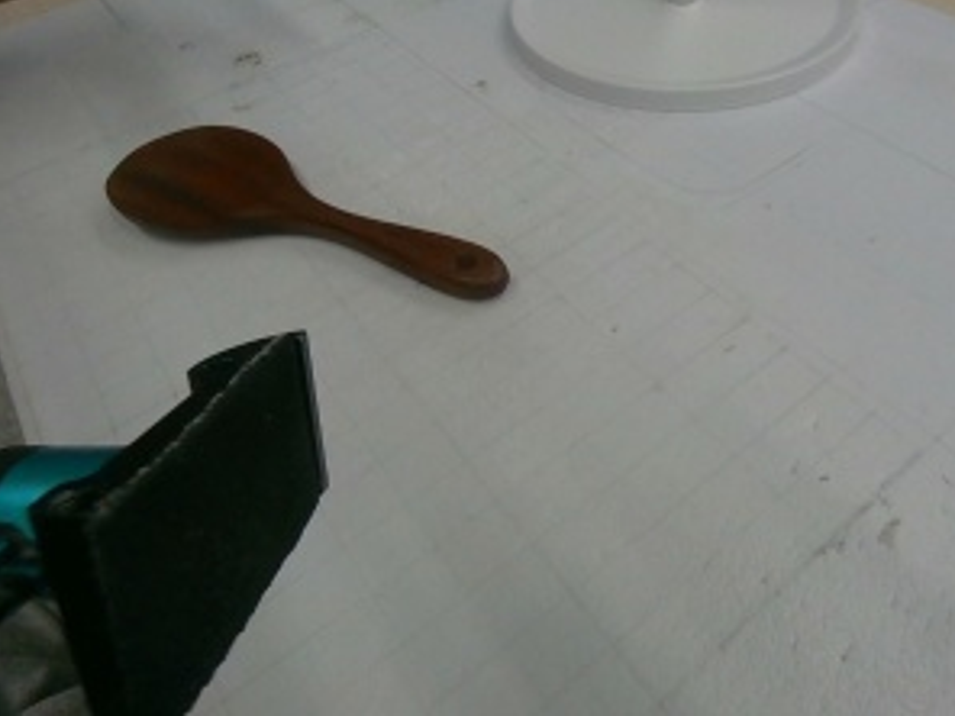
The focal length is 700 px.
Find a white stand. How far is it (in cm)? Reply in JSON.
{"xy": [679, 27], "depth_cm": 40.0}
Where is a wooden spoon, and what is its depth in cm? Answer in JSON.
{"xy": [204, 185], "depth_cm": 33.1}
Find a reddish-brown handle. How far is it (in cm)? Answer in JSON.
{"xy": [443, 259], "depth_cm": 28.9}
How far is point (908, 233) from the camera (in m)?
0.297
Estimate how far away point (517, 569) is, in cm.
21.7
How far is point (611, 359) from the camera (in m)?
0.266
